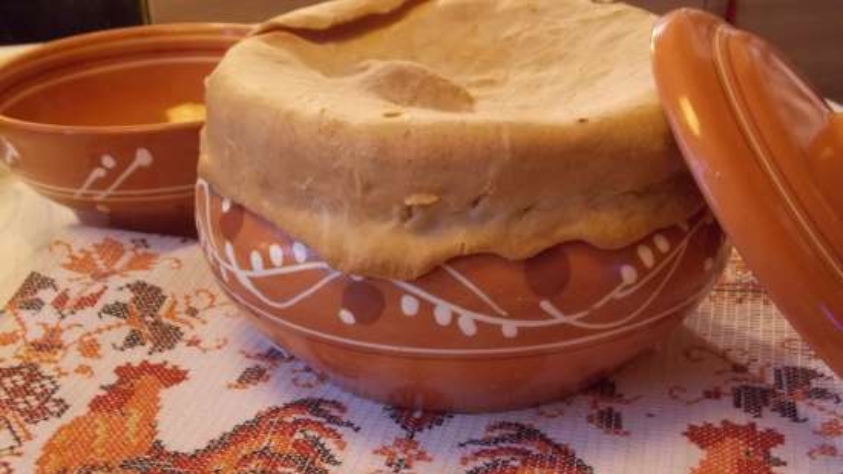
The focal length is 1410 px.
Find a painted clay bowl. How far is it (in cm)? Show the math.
Pixel: (463, 309)
Edges: (219, 281), (684, 313)
Apparent size = √((684 − 219)² + (313 − 281)²) = 466 px
Physical size ≈ 21.0 cm
Depth = focal length × physical size ÷ apparent size = 1410 × 21.0 ÷ 466 = 63.5 cm
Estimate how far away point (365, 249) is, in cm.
60.9
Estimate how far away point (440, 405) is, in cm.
67.0
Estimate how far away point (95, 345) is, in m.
0.739
